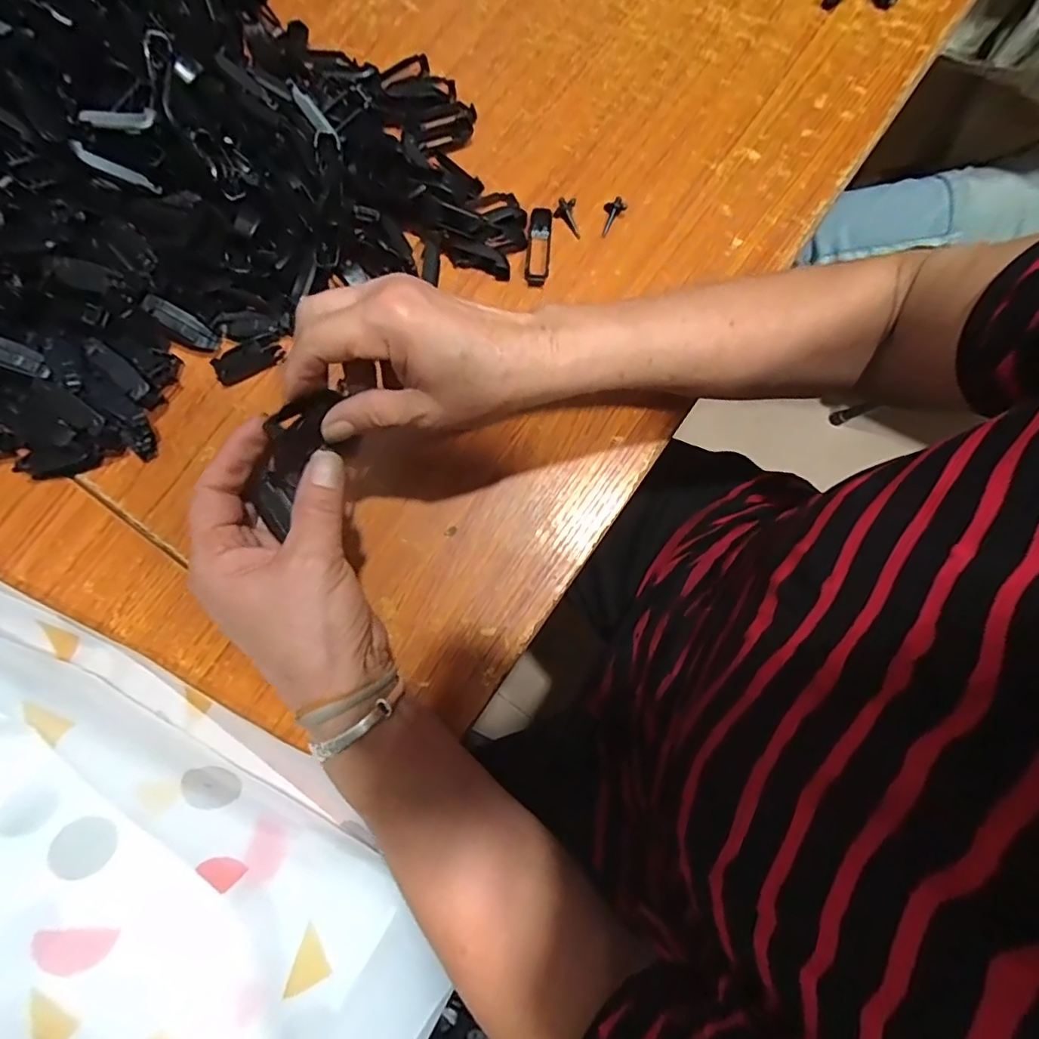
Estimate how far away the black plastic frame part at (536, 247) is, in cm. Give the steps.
Endpoints: (542, 207), (535, 287)
Actual span ≈ 5.9 cm
Span in the image = √((542 − 535)² + (287 − 207)²) = 80 px
Focal length ≈ 540 px
Distance from the camera = focal length × actual span ÷ span in the image = 540 × 5.9 ÷ 80 = 39.8 cm
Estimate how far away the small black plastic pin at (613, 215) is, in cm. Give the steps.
Endpoints: (626, 203), (601, 236)
Actual span ≈ 3.1 cm
Span in the image = √((626 − 601)² + (236 − 203)²) = 41 px
Distance from the camera = focal length × actual span ÷ span in the image = 540 × 3.1 ÷ 41 = 40.8 cm
